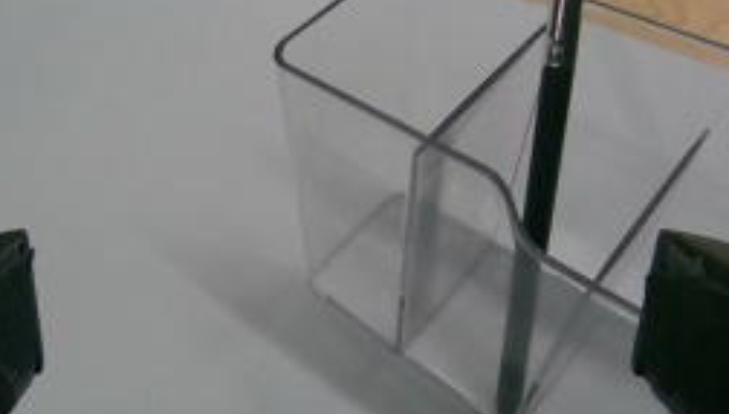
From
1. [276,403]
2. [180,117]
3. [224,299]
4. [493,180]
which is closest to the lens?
[493,180]

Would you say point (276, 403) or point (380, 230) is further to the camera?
point (276, 403)

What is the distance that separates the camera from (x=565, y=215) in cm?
23.4

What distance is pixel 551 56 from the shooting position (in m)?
0.154

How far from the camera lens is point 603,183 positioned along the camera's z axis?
0.687 ft

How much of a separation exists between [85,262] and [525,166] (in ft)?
0.531

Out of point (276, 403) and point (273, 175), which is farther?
point (273, 175)

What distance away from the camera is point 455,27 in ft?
0.599

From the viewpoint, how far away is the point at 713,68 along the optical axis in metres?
0.151

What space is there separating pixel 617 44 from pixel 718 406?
10.1cm

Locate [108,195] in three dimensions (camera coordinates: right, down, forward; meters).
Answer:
(-0.107, -0.005, 0.251)

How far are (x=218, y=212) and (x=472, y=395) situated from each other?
0.386 ft

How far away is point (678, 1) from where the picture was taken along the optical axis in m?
0.360

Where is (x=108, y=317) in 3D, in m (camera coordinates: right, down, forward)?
(-0.092, 0.040, 0.216)

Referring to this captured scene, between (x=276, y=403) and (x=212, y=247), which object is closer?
(x=276, y=403)

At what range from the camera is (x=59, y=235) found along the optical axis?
0.238 metres

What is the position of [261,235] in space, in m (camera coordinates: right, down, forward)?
(-0.040, 0.011, 0.239)

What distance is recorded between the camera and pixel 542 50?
15.8cm

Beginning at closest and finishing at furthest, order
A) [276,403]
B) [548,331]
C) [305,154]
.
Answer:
[548,331], [305,154], [276,403]

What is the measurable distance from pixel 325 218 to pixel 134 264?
0.306ft

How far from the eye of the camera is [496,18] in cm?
17.3

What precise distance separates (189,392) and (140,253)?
0.062m

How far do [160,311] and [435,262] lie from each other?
11.3cm
